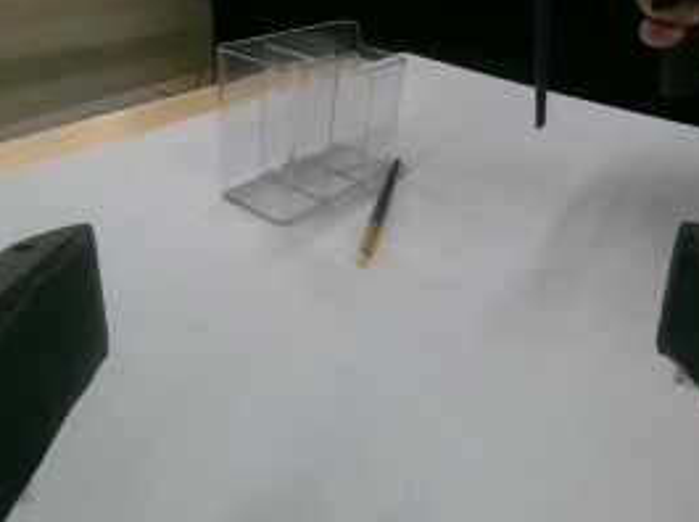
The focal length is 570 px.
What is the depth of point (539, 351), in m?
0.27
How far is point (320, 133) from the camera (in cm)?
34.9
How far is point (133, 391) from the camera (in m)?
0.24
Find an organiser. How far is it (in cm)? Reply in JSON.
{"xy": [312, 119], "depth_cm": 33.8}
